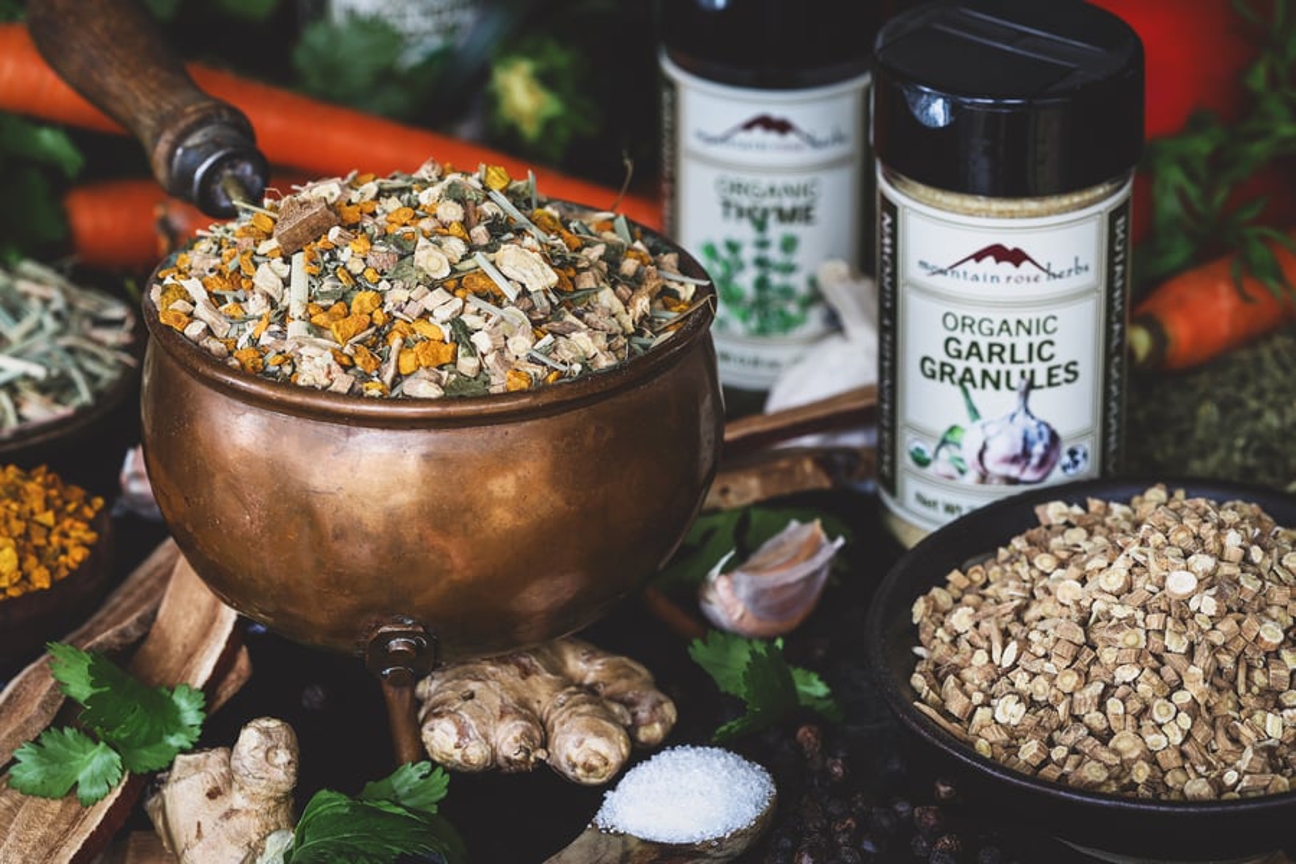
**Question:** From the pile of white salt seen at (687, 797), how far is the bowl of herbs seen at (431, 408)?
(1) 3.6 centimeters (2) 9.2 centimeters (3) 14.7 centimeters (4) 5.8 centimeters
**Answer:** 2

**Question:** Find the distance between the ginger root seen at (542, 710) and the camera.
(1) 106.9 centimeters (2) 224.8 centimeters (3) 472.9 centimeters (4) 50.8 centimeters
**Answer:** 4

**Question:** What depth does the camera see the bowl of herbs seen at (431, 408) at?
(1) 45.3 centimeters (2) 21.9 centimeters (3) 10.6 centimeters (4) 93.6 centimeters
**Answer:** 1

**Question:** Q: distance between point (1113, 81) and the ginger root seen at (542, 710)?
(1) 7.8 centimeters (2) 16.9 centimeters
**Answer:** 2

**Question:** Would you say point (118, 30) is behind the pile of white salt, depth-wise, from the camera's view?
(1) No (2) Yes
**Answer:** 2

**Question:** How far away does the copper bowl seen at (431, 494) sit from the point where this was shot?
(1) 46.0 centimeters (2) 21.8 centimeters
**Answer:** 1

**Question:** How far does the cilantro sprig seen at (105, 729) lie from the point of view of this shot?
(1) 105.3 centimeters (2) 49.6 centimeters
**Answer:** 2

